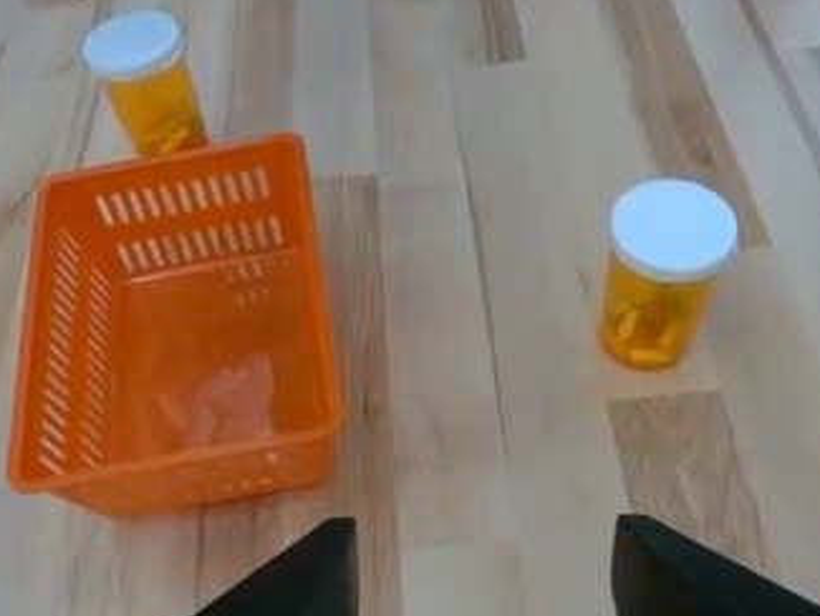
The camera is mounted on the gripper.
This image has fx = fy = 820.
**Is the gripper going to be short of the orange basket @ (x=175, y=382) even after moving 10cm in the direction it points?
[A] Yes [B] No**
[A] Yes

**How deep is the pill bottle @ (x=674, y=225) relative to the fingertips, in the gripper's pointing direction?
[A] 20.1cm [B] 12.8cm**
[A] 20.1cm

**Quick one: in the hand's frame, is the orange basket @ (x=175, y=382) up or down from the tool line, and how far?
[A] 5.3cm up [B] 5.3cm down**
[B] 5.3cm down

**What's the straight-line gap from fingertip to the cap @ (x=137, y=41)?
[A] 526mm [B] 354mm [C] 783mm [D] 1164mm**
[B] 354mm

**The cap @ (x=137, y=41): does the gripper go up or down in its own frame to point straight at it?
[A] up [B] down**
[A] up

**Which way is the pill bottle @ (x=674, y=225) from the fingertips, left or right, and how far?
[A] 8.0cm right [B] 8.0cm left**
[A] 8.0cm right

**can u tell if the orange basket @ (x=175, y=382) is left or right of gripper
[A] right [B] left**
[B] left

